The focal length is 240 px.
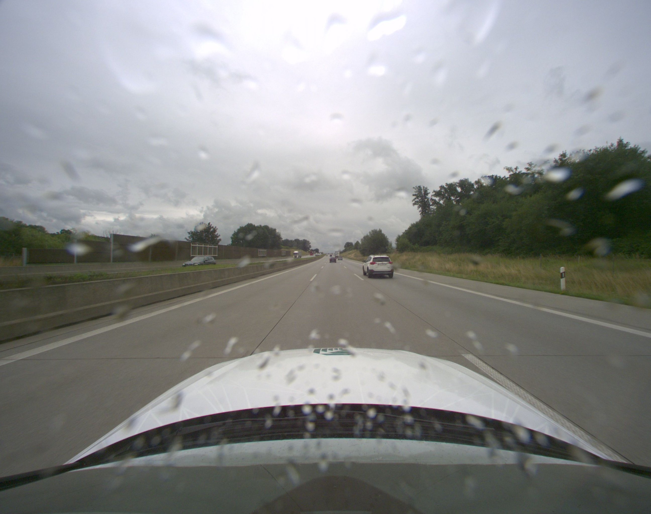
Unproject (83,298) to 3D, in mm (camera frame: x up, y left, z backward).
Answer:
(-1084, 6357, -6275)

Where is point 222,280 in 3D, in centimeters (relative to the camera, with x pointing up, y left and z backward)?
(-143, 623, -1416)

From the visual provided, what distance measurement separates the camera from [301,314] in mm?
6537

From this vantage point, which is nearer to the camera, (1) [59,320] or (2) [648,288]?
(1) [59,320]

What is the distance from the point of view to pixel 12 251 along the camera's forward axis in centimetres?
2923

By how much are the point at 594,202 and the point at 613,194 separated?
272cm

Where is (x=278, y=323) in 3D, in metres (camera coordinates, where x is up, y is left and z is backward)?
(-1.57, 1.20, -5.68)

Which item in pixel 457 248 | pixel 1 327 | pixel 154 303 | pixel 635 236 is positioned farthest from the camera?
pixel 457 248

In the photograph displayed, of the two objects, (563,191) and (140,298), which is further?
(563,191)

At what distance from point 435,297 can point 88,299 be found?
1056 centimetres

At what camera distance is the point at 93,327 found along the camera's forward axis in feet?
17.9

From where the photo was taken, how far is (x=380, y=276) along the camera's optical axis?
18.3 m

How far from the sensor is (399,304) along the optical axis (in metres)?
7.79

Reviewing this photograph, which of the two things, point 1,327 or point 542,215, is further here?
point 542,215

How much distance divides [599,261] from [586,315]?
71.8ft

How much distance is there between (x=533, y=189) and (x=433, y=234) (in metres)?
29.1

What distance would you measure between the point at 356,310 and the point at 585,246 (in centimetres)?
3371

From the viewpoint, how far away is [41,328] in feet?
17.4

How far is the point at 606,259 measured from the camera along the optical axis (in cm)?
2014

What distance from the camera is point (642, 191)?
897 inches

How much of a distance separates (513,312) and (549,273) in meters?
15.0

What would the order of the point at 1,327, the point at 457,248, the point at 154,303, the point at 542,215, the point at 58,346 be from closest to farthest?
the point at 58,346 < the point at 1,327 < the point at 154,303 < the point at 542,215 < the point at 457,248

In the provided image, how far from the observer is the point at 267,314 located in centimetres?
651
